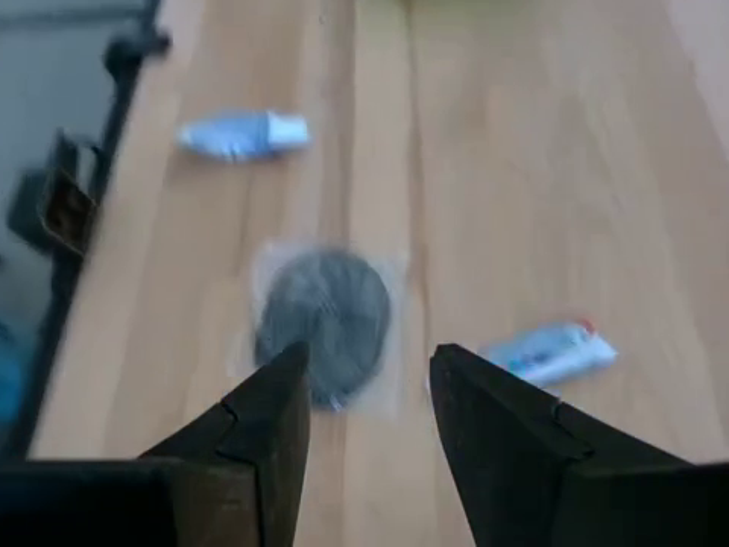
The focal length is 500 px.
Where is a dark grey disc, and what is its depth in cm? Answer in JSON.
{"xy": [327, 304], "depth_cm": 29.0}
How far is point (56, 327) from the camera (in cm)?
32.2
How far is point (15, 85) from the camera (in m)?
1.738
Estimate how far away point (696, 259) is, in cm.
28.1
